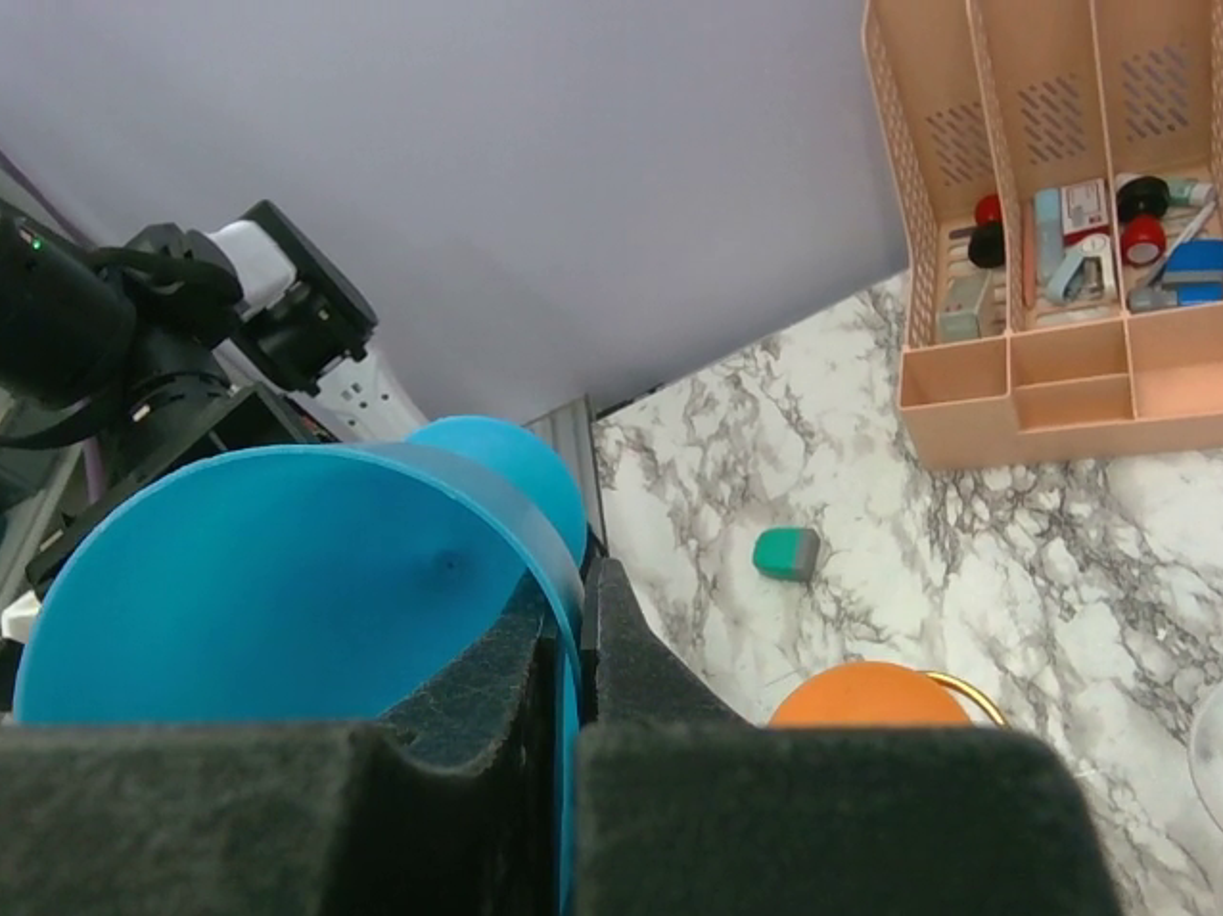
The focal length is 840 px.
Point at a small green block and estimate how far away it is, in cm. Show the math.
Location: (788, 545)
Edges: (754, 554), (819, 554)
Size in pixels = 819 - 754 = 65 px
Physical size ≈ 5.6 cm
Distance = focal length × physical size / size in pixels = 840 × 5.6 / 65 = 72.4 cm
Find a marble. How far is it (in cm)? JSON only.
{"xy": [1087, 583], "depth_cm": 60.0}
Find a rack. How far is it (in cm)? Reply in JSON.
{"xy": [1043, 94], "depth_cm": 73.3}
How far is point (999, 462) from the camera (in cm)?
68.7
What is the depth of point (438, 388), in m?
0.976
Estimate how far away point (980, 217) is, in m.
0.832
